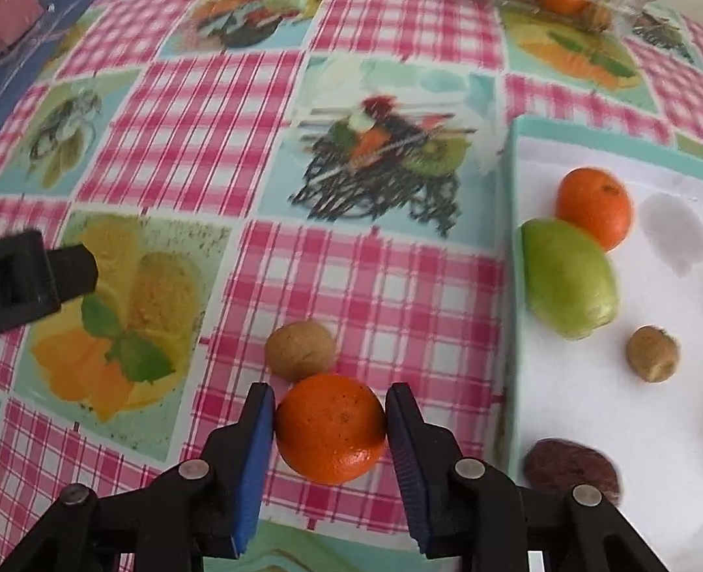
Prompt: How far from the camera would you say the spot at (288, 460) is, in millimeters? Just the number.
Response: 115

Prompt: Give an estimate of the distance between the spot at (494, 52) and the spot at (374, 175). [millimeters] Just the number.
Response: 126

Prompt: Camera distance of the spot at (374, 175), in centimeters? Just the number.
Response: 19.0

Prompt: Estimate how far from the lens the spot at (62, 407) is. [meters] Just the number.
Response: 0.156

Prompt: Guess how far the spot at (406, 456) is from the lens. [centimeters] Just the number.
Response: 9.2

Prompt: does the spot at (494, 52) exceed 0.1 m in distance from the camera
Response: yes

